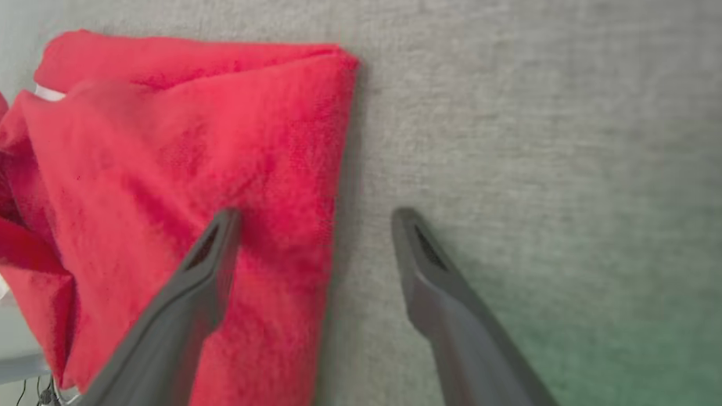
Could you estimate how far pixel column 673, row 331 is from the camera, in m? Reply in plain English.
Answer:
The depth of pixel column 673, row 331 is 0.081 m.
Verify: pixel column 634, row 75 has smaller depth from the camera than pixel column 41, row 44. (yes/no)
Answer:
yes
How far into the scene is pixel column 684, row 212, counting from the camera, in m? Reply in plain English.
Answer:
From the lens, pixel column 684, row 212 is about 0.079 m away.
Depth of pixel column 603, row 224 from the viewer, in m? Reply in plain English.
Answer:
In this image, the depth of pixel column 603, row 224 is roughly 0.085 m.
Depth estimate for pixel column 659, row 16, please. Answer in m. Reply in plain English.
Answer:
From the lens, pixel column 659, row 16 is about 0.080 m away.
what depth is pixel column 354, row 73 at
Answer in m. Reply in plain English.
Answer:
Pixel column 354, row 73 is at a depth of 0.112 m.
